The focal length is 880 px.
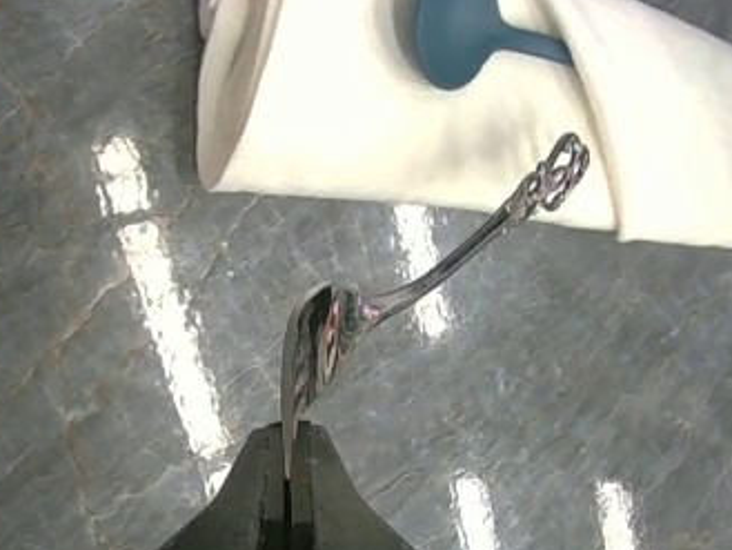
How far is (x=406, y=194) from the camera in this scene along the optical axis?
28.8cm

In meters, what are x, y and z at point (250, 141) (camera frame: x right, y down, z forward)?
(-0.033, -0.037, 0.244)

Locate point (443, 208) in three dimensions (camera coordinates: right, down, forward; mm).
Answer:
(28, -24, 323)

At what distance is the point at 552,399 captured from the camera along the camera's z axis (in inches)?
14.77

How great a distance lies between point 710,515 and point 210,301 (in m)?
0.322

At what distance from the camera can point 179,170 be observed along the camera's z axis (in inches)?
10.24

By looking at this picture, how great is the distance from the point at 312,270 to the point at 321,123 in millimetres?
58

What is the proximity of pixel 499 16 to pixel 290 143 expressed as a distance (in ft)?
0.282

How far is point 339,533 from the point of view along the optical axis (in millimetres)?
95

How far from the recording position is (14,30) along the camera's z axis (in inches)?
8.95

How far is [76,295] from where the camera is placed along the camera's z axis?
24.8 cm

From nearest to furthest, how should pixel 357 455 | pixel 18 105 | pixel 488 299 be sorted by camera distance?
pixel 18 105, pixel 357 455, pixel 488 299

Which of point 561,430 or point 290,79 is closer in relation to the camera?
point 290,79

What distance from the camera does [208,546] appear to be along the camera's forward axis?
9.0cm

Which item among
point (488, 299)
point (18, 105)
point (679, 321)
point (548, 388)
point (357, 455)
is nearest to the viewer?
point (18, 105)

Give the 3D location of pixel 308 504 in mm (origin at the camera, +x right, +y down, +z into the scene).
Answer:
(-7, 28, 105)

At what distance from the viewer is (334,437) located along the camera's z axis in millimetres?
311

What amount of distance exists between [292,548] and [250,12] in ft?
0.595

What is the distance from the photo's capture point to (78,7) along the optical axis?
0.776 ft

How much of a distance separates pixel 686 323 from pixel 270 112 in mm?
260

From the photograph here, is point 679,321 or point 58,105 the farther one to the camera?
point 679,321

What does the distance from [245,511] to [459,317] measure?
0.240m

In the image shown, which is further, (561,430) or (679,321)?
(679,321)
